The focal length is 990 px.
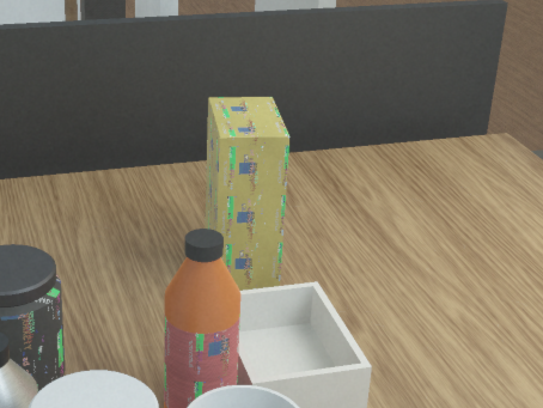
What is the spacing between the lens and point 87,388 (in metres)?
0.637

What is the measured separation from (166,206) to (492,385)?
0.449m

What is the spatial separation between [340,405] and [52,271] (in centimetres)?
26.8

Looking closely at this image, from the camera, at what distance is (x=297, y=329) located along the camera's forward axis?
3.122 ft

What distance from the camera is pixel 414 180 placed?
1.267 meters

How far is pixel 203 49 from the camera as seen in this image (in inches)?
50.72

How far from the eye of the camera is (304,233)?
112.6 cm

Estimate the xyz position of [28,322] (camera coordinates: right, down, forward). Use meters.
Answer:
(-0.198, 0.096, 0.799)

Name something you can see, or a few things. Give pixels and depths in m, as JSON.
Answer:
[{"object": "bottle", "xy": [200, 326], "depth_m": 0.765}, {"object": "jar", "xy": [14, 306], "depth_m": 0.793}]

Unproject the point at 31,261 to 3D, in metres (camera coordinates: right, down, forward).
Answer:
(-0.202, 0.048, 0.828)

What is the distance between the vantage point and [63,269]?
1030mm

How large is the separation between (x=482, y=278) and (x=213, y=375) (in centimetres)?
38.8

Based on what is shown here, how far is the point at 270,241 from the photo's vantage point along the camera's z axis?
3.237 feet

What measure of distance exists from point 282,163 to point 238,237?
8.9 cm

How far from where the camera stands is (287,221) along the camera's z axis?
1149mm
